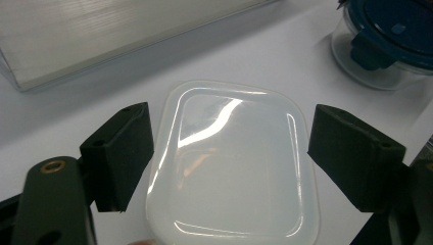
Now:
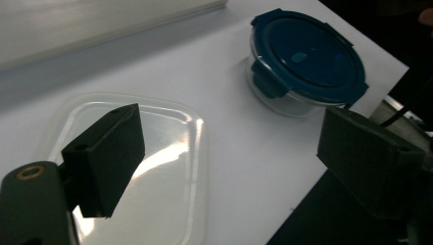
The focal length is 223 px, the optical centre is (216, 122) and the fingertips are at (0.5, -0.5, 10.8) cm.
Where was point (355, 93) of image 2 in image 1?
out of view
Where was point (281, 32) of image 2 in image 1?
[375, 5]
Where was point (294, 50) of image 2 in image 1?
[392, 22]
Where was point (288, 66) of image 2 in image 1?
[391, 38]
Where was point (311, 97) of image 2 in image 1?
[421, 66]
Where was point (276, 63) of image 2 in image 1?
[378, 36]
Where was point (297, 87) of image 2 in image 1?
[404, 57]
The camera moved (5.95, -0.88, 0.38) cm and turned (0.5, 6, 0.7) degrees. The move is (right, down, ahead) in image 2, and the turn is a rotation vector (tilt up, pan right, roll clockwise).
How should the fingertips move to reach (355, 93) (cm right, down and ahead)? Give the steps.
In image 1: out of view, so can't triangulate
Estimated depth ≈ 24.9 cm
Right of the camera ≈ 15.7 cm
Down from the camera ≈ -3.3 cm
Offset = (right, down, depth) - fingertips = (15.7, -3.3, 24.9) - (0.5, -0.5, 10.8) = (15.2, -2.8, 14.1) cm
Between the fingers? no
